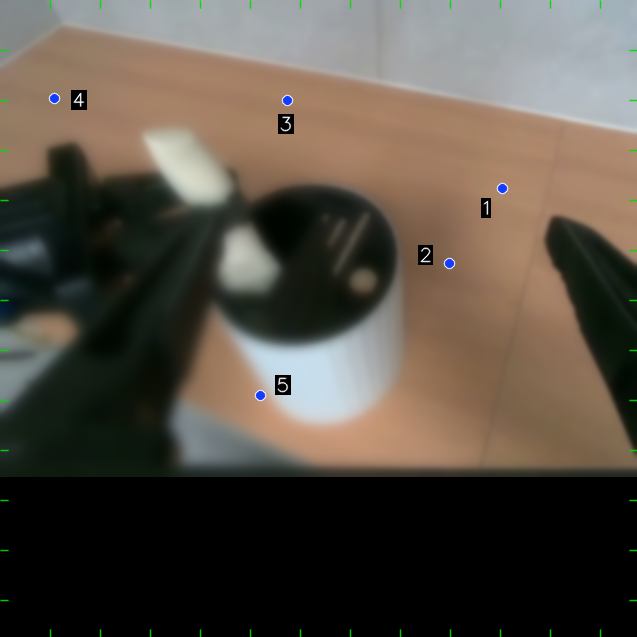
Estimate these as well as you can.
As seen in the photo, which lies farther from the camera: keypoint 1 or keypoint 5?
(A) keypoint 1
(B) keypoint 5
(A) keypoint 1
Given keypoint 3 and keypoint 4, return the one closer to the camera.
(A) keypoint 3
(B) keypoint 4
(A) keypoint 3
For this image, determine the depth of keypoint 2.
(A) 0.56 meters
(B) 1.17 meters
(A) 0.56 meters
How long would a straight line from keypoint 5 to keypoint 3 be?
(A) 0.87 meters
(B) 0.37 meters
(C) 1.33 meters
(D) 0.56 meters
(D) 0.56 meters
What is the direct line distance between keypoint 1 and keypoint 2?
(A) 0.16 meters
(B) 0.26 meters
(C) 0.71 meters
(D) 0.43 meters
(A) 0.16 meters
